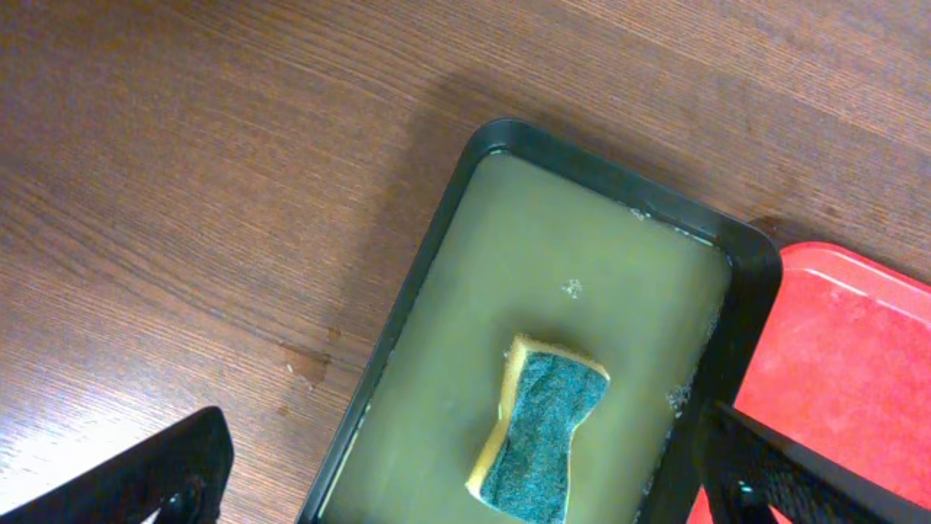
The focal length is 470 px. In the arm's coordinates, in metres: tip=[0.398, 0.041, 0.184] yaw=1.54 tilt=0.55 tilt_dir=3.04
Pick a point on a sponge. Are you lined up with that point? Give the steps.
Sponge: pixel (554, 387)
Spot straight below the gripper: (452, 347)
Gap right in the image ≈ 0.056 m
Gap up in the image ≈ -0.019 m
Image right, in the arm's axes = (cos(yaw), sin(yaw)) = (cos(1.54), sin(1.54)) = (0.031, 1.000)
Image up, in the arm's axes = (-sin(yaw), cos(yaw)) = (-1.000, 0.031)
Move = gap right · image right + gap up · image up = 0.056 · (0.031, 1.000) + (-0.019) · (-1.000, 0.031) = (0.021, 0.055) m
Goal = tip + move = (0.398, 0.041) + (0.021, 0.055) = (0.419, 0.096) m
Distance to move = √(0.021² + 0.055²) = 0.059 m
Lined up (within 0.02 m)? 0.059 ≥ 0.02, so no
